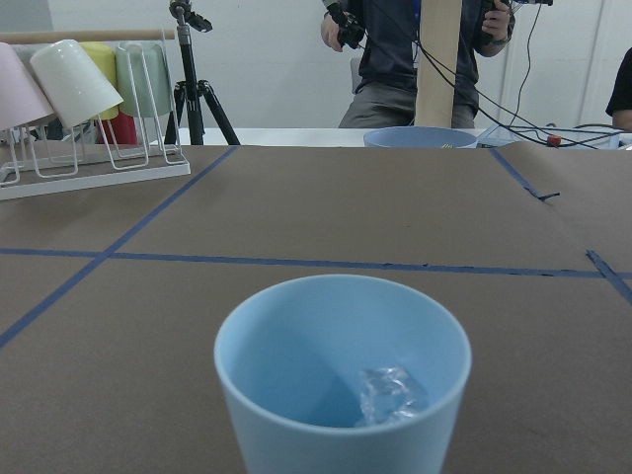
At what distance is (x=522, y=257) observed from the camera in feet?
1.223

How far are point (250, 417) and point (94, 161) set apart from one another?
0.612 metres

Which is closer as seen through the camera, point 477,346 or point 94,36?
point 477,346

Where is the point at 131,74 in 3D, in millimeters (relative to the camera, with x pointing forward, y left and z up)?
(569, 229, 205)

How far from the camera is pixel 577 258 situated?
1.211 ft

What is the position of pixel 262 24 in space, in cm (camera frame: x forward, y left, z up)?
(241.4, 28.6, 113.3)

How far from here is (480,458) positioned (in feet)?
0.656

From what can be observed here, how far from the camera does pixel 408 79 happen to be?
1543mm

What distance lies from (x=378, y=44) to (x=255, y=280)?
143.4cm

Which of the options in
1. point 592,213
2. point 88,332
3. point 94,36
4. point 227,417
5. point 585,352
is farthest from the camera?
point 94,36

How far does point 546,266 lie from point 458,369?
0.834ft

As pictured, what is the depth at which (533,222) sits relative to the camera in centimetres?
43.6

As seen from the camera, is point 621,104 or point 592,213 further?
point 621,104

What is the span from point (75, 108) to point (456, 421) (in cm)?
50.8

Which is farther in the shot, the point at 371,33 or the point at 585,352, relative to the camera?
the point at 371,33

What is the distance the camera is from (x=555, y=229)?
1.379ft

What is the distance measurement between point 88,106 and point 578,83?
2596mm

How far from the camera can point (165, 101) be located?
0.610 metres

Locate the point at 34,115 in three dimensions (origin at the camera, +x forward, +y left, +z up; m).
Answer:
(0.501, 0.309, 0.137)

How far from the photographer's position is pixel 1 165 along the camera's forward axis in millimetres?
613

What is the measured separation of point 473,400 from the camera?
0.758 ft

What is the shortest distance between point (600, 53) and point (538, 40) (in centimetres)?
32.9

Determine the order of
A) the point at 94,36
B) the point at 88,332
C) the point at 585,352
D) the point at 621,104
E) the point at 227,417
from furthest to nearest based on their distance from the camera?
the point at 621,104
the point at 94,36
the point at 88,332
the point at 585,352
the point at 227,417
